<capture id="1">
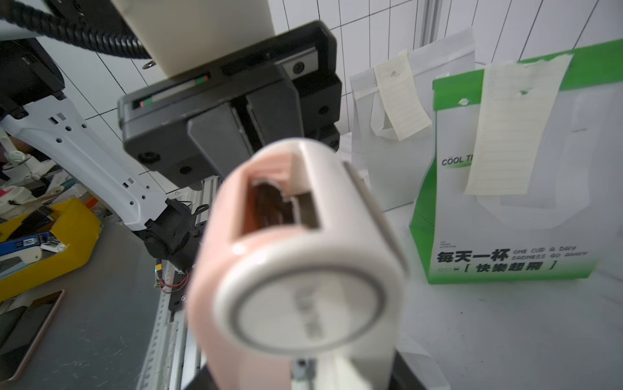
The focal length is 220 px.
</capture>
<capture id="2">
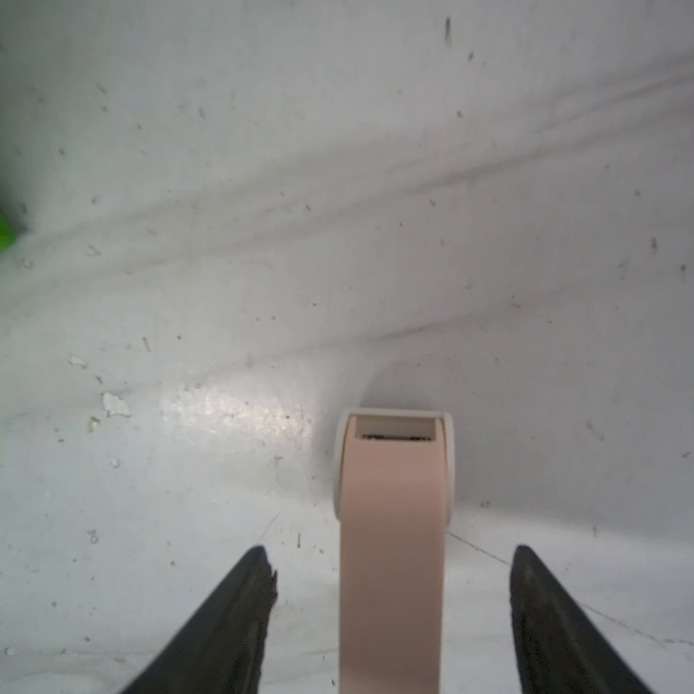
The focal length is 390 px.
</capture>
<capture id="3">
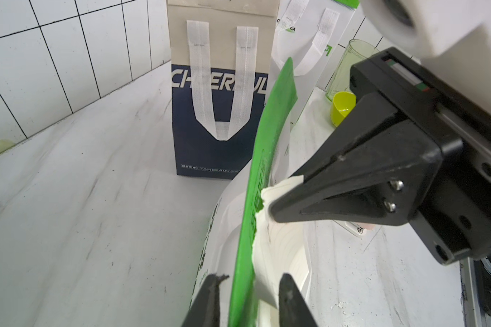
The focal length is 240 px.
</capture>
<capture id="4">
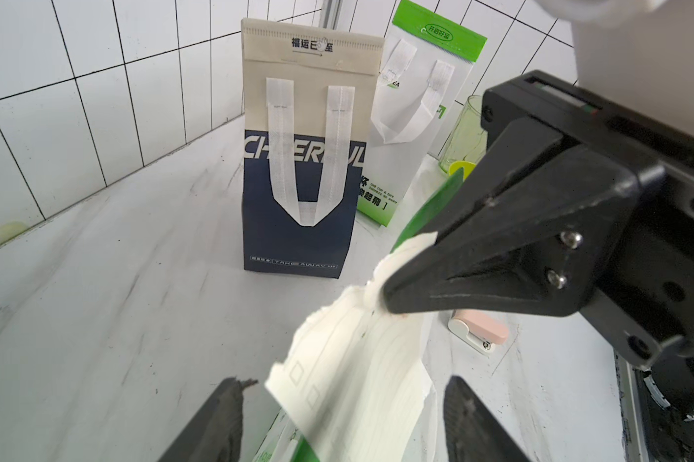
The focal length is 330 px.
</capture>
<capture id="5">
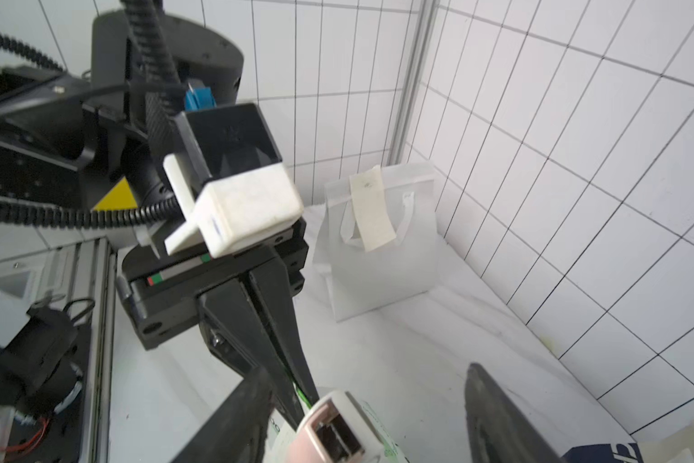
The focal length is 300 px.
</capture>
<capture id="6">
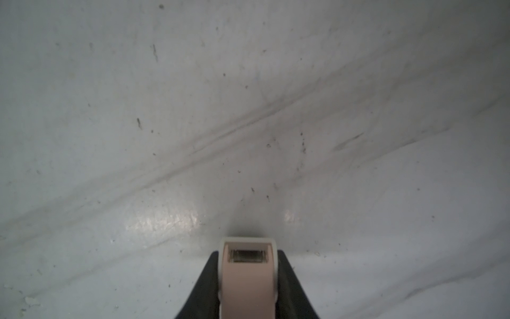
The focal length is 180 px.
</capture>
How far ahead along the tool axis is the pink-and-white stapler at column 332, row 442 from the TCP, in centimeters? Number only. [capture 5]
0.8

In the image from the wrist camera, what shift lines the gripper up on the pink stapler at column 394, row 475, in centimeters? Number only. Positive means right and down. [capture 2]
[+0.1, -2.3]

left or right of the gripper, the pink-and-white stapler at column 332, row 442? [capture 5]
left

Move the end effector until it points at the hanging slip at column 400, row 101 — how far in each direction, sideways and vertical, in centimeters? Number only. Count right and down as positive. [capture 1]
[+17.3, -5.3]

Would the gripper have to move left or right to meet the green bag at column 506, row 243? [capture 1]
right

